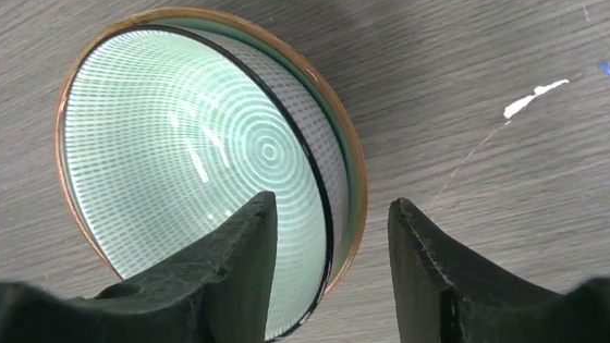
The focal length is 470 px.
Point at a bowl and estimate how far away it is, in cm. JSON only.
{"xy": [203, 120], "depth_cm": 18.7}
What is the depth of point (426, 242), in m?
0.102
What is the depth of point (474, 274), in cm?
8.4
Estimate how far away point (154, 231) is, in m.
0.190
